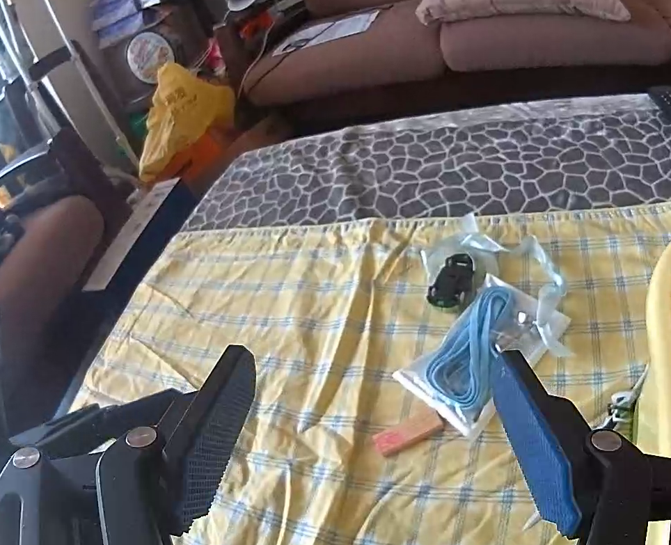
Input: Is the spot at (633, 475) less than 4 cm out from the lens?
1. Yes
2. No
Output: 2.
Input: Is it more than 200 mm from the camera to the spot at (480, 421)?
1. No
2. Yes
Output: 2.
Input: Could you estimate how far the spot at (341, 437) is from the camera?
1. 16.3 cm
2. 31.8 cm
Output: 2.
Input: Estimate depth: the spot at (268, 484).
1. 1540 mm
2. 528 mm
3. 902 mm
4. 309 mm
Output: 4.
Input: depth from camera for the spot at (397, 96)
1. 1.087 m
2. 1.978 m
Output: 1.
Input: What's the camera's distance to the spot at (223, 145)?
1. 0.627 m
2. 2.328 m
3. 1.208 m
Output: 3.
